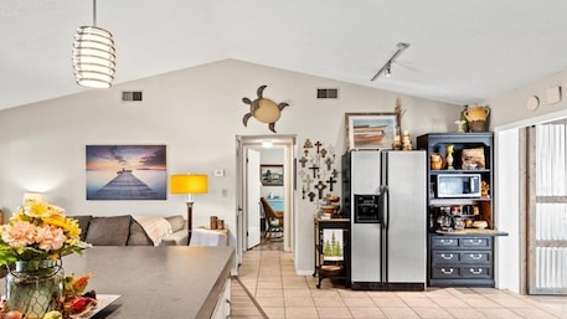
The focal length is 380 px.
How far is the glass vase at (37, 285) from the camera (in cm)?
106.6
